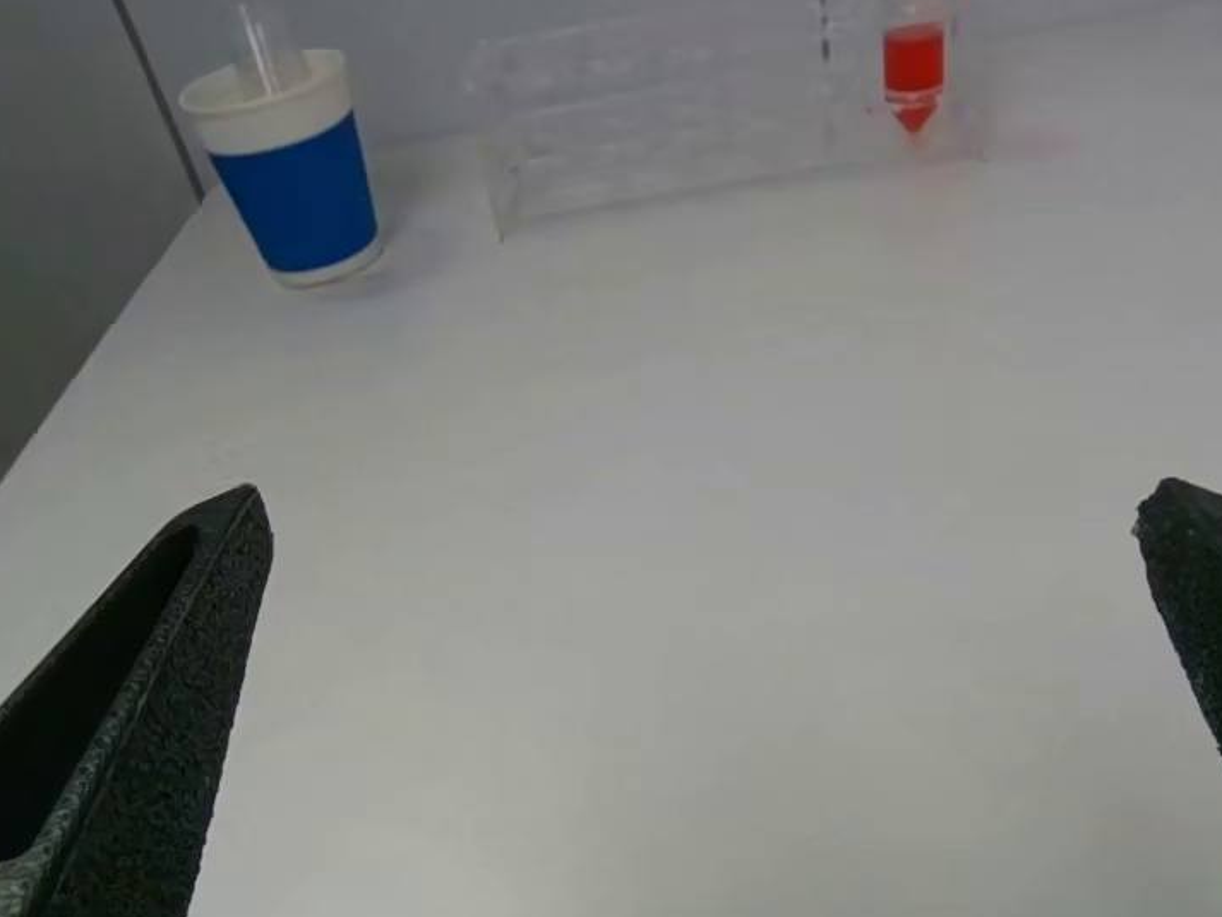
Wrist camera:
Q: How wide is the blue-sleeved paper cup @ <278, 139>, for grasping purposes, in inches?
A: My estimate is 2.6 inches.
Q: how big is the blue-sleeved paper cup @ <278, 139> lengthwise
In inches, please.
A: Roughly 3.7 inches at its longest.
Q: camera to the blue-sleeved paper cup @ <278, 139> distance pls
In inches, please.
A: Depth: 19.7 inches.
